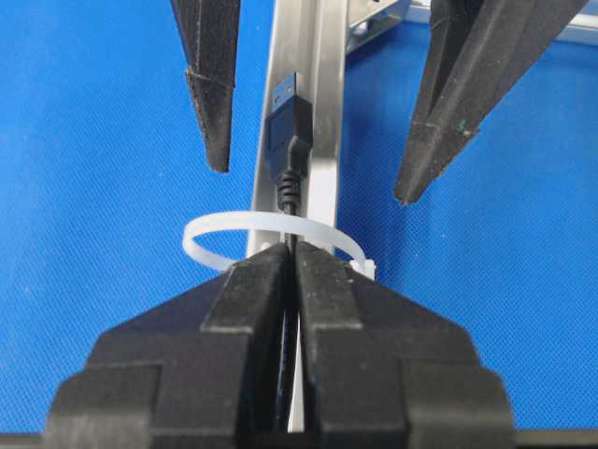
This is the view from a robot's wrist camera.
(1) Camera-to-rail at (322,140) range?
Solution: 216 millimeters
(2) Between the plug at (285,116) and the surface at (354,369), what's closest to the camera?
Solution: The surface at (354,369)
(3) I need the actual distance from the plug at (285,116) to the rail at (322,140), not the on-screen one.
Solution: 56 millimeters
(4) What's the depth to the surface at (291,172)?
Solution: 151 millimeters
